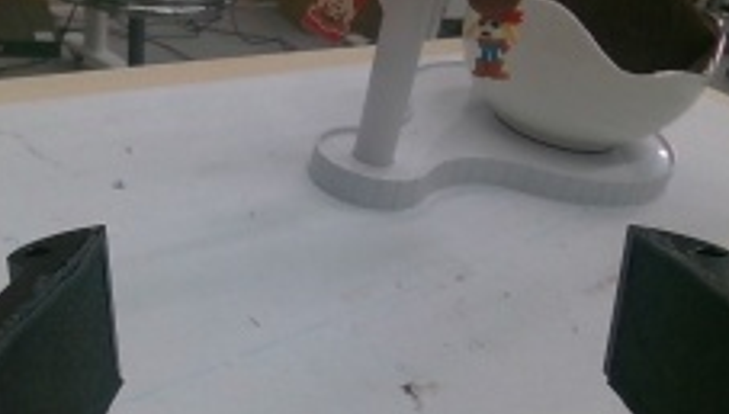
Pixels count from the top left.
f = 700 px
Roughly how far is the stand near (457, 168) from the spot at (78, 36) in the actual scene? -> Somewhere around 195.3 centimeters.
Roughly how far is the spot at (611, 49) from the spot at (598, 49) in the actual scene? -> Somewhere around 5.4 centimeters.
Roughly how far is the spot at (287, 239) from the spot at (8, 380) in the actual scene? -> Somewhere around 22.4 centimeters.
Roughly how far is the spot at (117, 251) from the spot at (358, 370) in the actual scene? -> Somewhere around 10.2 centimeters.
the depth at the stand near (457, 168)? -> Somewhere near 36.5 centimeters.
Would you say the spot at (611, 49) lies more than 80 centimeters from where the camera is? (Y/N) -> N
